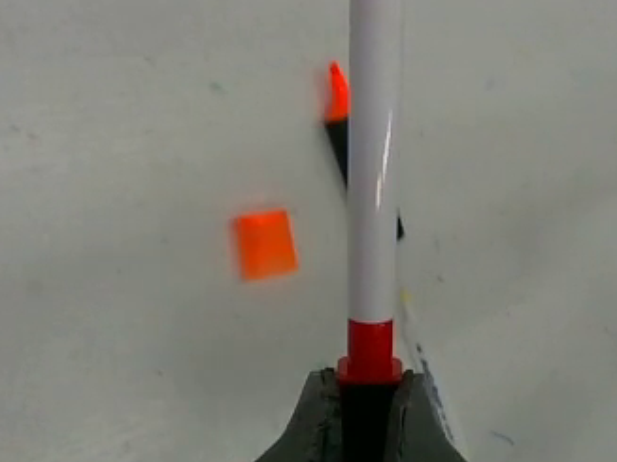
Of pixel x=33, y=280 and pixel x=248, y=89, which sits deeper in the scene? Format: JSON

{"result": "pixel x=248, y=89"}

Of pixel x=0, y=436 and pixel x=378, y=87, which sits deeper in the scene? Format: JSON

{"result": "pixel x=0, y=436"}

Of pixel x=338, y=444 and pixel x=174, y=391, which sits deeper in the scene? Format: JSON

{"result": "pixel x=174, y=391"}

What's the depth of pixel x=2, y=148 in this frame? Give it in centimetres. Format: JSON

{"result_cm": 30.5}

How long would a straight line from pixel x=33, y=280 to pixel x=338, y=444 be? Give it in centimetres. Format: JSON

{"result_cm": 23.2}

